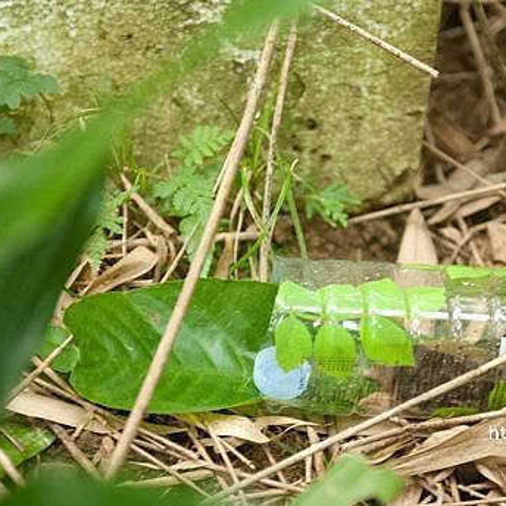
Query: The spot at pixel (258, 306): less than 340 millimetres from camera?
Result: no
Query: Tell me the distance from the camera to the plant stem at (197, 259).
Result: approximately 668 millimetres
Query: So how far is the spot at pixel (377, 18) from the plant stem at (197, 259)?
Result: approximately 226 millimetres
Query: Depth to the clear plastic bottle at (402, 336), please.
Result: approximately 774 millimetres
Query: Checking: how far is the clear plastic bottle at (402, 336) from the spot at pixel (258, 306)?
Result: approximately 73 millimetres
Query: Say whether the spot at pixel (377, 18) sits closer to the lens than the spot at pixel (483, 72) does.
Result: yes
